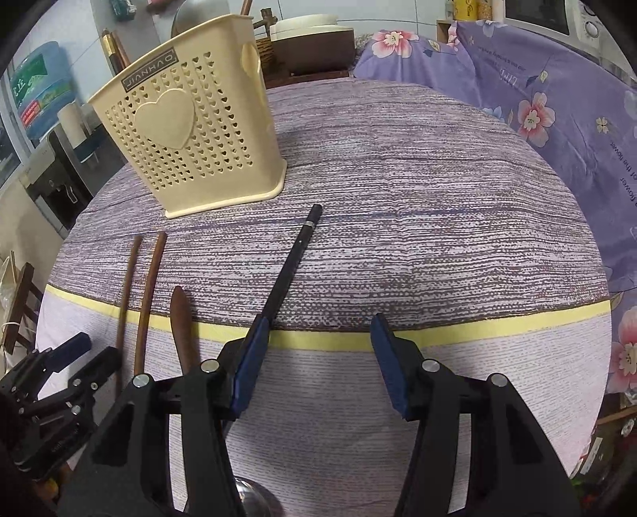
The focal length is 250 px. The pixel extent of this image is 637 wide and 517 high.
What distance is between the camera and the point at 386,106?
0.293 meters

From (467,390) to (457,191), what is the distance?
0.159 metres

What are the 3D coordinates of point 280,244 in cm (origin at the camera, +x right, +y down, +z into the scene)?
(-2.7, -0.9, 17.0)

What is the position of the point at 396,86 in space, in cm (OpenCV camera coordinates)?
(13.7, -30.4, 34.4)

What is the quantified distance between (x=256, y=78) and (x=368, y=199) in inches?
5.09

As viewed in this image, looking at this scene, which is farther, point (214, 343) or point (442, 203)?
point (442, 203)

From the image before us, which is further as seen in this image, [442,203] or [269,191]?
[269,191]

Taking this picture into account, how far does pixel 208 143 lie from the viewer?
15.7cm

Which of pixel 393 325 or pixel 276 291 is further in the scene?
pixel 276 291

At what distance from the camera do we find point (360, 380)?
0.356 feet

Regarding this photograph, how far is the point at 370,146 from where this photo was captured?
230mm

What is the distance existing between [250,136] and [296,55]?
1.833 ft

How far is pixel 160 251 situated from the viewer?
0.611 ft

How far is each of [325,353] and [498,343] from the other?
9.6cm

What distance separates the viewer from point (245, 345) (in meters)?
0.092

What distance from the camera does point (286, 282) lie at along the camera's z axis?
148 mm

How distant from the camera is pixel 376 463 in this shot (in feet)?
0.265
